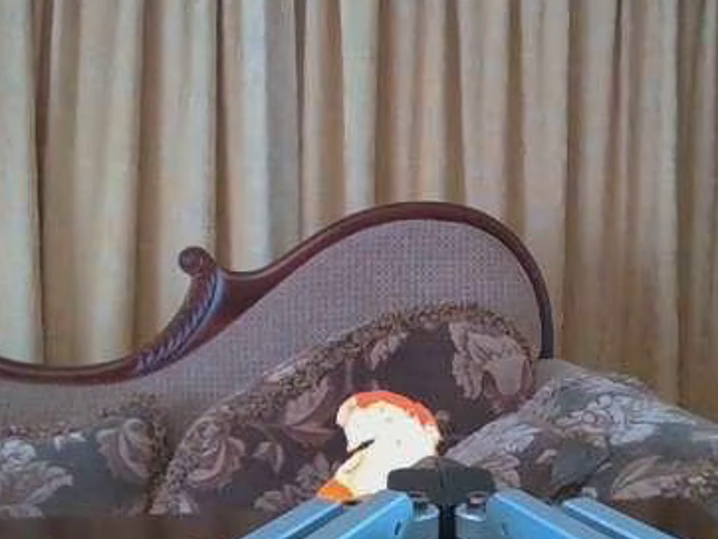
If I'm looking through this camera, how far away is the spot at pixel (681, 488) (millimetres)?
931 millimetres

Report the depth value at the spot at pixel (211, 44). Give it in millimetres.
2210 millimetres

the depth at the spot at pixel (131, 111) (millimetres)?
2210 millimetres

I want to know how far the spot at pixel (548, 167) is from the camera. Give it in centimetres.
232.8 centimetres

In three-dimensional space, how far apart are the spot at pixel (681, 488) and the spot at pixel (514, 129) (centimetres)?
157.1 centimetres

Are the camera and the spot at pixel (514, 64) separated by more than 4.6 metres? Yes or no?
no

